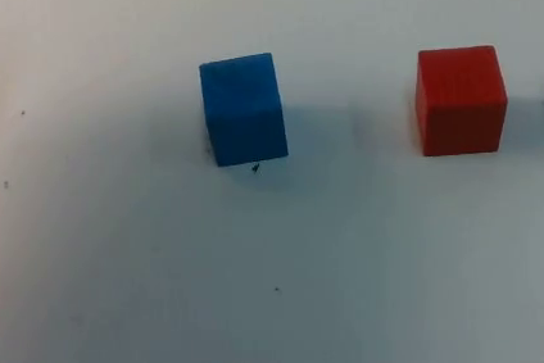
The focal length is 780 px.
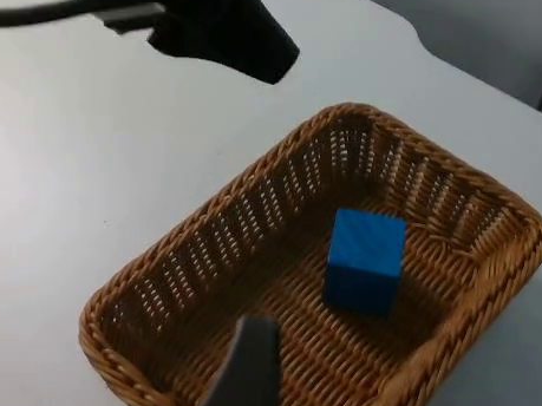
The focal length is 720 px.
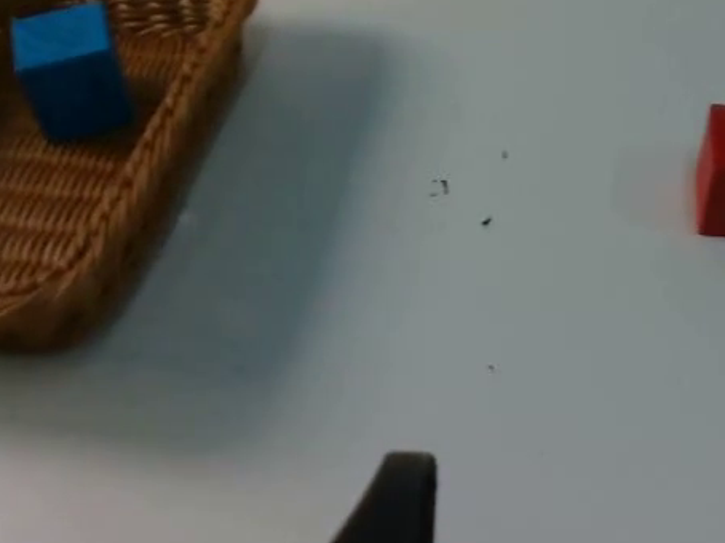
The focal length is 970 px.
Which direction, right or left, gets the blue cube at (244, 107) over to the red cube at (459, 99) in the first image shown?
right
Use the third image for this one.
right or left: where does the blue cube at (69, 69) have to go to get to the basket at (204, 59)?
right
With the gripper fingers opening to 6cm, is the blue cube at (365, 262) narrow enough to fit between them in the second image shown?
yep
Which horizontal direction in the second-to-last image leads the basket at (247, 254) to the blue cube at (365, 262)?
right
